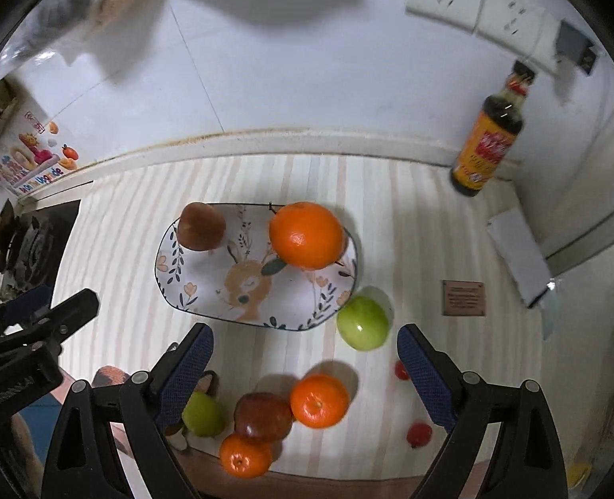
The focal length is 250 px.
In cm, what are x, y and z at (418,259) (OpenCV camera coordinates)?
(15.0, 1.2, 30.8)

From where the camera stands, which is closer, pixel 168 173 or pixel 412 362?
pixel 412 362

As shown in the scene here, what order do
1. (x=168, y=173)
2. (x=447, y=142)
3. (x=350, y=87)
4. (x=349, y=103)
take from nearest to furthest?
(x=350, y=87), (x=349, y=103), (x=447, y=142), (x=168, y=173)

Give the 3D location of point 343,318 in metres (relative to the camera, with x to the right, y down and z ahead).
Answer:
(0.038, 0.072, 0.248)

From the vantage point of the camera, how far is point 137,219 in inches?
14.82

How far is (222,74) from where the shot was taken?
0.855 ft

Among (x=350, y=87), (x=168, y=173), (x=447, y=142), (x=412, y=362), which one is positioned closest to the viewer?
(x=412, y=362)

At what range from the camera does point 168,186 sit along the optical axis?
0.397 metres

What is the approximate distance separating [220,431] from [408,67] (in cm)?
49.7

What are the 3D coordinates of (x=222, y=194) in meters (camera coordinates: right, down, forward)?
(-0.136, -0.089, 0.374)

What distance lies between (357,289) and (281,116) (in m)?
0.275

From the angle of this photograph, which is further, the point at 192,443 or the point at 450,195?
the point at 450,195

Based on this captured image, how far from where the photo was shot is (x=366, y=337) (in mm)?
237

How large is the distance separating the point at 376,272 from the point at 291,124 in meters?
0.256

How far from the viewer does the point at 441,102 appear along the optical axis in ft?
0.868

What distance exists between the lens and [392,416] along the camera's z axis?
0.234 metres

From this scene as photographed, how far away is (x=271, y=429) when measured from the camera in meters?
0.193

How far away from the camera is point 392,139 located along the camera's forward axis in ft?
1.125

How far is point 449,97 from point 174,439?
613mm

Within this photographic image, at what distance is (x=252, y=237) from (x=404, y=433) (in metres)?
0.329

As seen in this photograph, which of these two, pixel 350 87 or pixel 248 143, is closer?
pixel 350 87

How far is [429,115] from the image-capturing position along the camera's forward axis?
0.293m

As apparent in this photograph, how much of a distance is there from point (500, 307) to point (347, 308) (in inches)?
9.46
